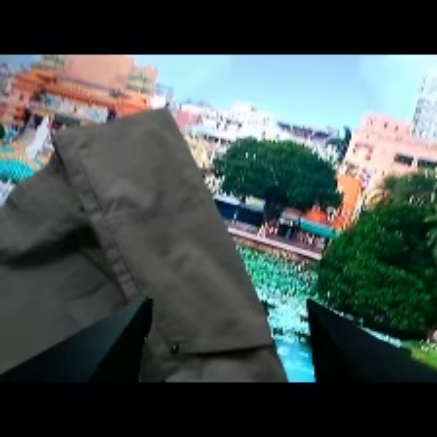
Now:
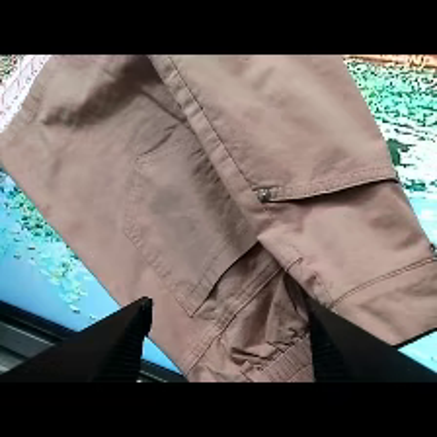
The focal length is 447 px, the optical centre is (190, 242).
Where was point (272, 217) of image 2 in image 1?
[179, 365]
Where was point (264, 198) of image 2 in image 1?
[174, 350]
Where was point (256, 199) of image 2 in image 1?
[168, 350]
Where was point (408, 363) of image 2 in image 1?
on the gripper
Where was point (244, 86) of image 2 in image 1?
[166, 266]
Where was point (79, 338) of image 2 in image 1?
on the gripper
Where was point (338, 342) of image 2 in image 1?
on the gripper
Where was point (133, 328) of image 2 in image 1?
on the gripper
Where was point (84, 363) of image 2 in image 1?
on the gripper
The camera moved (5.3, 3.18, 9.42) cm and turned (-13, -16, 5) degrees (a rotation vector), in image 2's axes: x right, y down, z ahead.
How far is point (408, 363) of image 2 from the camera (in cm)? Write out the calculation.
Same point in image 1: it moves with the camera, so can't triangulate
Depth ≈ 11.2 cm
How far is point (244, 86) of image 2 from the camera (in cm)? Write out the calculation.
Same point in image 1: (166, 266)
Lens distortion: small
Without the rotation = (166, 266) rotated by (13, 16, -5) degrees = (291, 159)
Shift in y = 159 - 86 = 73 px
Pixels from centre = 159 - 242 = -83 px
Depth = (focal length · move down - pixels from centre · move ahead) / shift = (447 · 3.18 - (-83) · 9.42) / 73 = (1421.46 - (-781.86)) / 73 = 2203.32 / 73 = 30.2 cm
